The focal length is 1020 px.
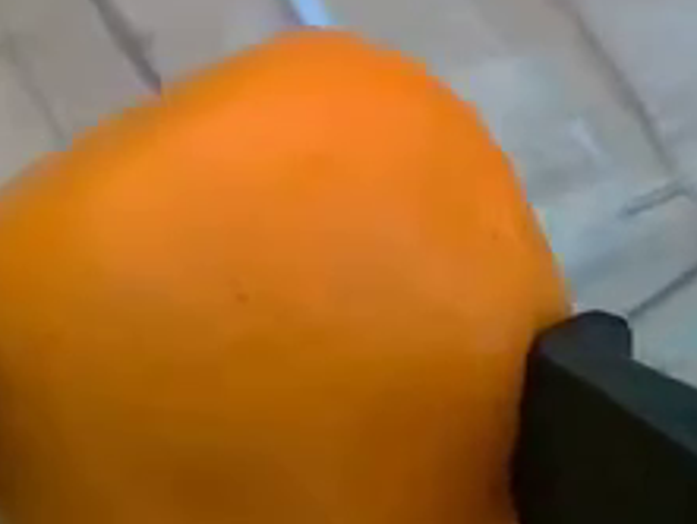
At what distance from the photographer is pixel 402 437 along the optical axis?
95mm

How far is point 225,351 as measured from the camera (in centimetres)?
9.0

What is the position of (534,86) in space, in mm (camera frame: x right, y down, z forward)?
(58, -57, 344)

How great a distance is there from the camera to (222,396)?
0.090 m

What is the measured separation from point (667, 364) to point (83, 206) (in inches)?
10.67

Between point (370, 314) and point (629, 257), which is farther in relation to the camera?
point (629, 257)

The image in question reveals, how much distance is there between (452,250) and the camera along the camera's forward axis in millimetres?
97

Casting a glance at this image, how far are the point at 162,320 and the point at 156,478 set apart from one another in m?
0.015

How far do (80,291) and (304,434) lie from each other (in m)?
0.023

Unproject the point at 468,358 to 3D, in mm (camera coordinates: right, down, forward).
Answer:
(10, 8, 96)

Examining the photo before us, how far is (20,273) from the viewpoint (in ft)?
0.304

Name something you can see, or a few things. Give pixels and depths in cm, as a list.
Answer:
- orange fruit [238, 370]: 9.0 cm

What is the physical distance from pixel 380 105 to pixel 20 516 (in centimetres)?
5.3

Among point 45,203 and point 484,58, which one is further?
point 484,58

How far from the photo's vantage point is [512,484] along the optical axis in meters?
0.105

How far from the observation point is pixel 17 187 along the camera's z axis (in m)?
0.101

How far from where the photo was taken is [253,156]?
0.309 ft
